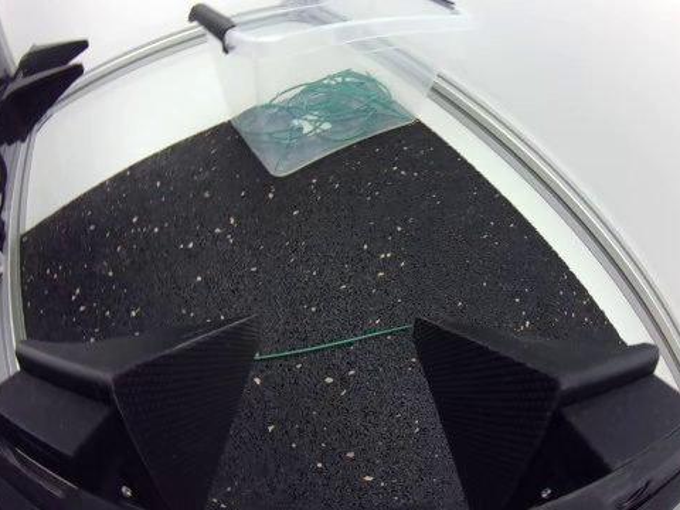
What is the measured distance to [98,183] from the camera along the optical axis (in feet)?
1.108

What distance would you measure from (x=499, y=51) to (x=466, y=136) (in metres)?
0.151

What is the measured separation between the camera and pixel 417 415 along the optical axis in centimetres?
24.2

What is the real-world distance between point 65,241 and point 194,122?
0.249 metres

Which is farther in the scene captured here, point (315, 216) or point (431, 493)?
point (315, 216)

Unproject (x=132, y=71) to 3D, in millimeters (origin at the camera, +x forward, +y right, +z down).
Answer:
(496, -444, -383)

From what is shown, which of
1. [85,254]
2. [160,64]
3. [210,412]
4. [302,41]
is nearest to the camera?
[210,412]

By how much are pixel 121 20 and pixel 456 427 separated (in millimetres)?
790

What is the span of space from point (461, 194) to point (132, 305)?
38.2 cm

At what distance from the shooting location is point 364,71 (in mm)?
282

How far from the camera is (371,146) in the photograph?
0.390 meters

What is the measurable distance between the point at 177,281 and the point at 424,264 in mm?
242

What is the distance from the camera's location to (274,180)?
350 millimetres

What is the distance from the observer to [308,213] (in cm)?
33.1

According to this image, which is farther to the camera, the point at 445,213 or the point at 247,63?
the point at 445,213

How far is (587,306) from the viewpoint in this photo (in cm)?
30.2

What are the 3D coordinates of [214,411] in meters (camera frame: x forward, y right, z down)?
(0.076, -0.034, 0.043)

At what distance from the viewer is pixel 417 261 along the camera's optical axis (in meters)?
0.315

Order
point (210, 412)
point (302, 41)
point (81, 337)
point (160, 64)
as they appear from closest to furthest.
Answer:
point (210, 412) → point (302, 41) → point (81, 337) → point (160, 64)

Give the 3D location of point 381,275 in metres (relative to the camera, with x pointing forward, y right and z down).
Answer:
(0.304, 0.040, 0.020)

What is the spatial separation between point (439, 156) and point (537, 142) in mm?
176

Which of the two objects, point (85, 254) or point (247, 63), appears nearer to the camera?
point (247, 63)

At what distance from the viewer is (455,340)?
3.16 inches
